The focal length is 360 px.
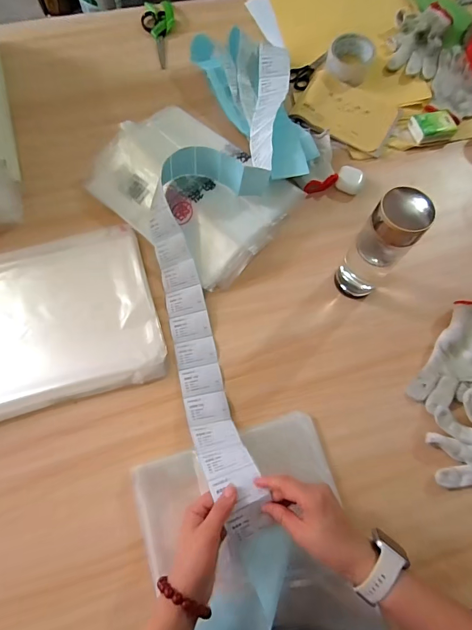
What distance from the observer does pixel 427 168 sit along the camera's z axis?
64.1 centimetres

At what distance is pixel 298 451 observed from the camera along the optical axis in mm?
490

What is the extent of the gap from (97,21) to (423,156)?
0.718 m

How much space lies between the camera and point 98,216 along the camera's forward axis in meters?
0.651

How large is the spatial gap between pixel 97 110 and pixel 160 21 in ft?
0.826

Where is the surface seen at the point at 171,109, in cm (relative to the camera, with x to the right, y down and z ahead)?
(-11.5, -36.8, 64.7)

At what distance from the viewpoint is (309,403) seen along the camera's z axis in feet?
1.720

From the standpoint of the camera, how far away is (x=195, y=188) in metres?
0.593

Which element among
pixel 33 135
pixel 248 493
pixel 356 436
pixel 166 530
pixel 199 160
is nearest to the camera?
pixel 248 493

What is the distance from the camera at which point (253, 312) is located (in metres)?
0.559

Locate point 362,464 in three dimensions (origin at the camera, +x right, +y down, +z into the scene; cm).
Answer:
(17.0, 20.1, 48.7)

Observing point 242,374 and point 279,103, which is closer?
point 242,374

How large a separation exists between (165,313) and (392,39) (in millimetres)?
720

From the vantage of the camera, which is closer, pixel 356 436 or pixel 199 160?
pixel 356 436

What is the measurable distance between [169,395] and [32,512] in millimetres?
220

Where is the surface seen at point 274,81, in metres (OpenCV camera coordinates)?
(0.073, -0.443, 0.685)

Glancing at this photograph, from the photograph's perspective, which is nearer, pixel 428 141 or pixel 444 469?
pixel 444 469

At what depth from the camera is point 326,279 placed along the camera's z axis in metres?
0.574

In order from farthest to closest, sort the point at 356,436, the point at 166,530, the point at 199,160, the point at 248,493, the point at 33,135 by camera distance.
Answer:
the point at 33,135 > the point at 199,160 > the point at 356,436 > the point at 166,530 > the point at 248,493

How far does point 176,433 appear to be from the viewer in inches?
19.40

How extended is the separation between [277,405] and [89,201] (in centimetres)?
48.3

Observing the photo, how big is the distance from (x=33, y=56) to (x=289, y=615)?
1.002 m

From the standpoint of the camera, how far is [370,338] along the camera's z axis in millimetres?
558
